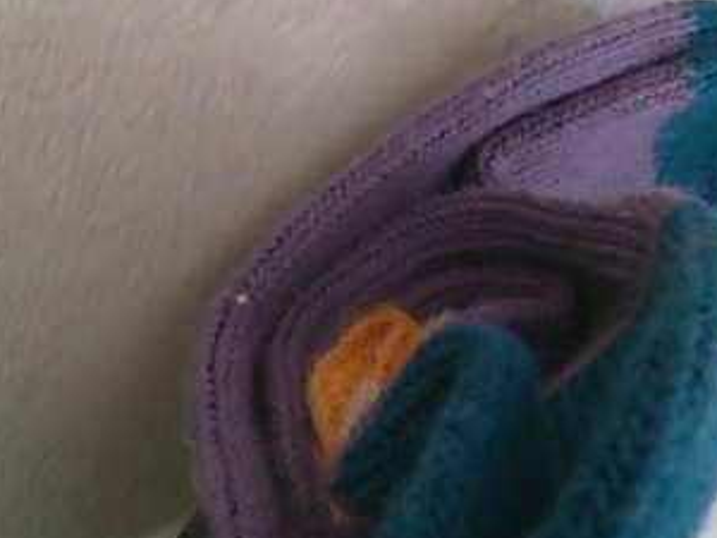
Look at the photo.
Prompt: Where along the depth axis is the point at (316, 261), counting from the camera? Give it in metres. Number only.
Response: 0.10

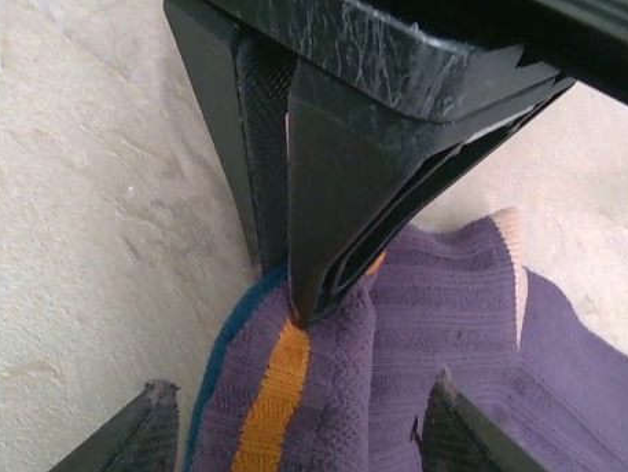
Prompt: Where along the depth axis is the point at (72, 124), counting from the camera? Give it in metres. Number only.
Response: 0.14

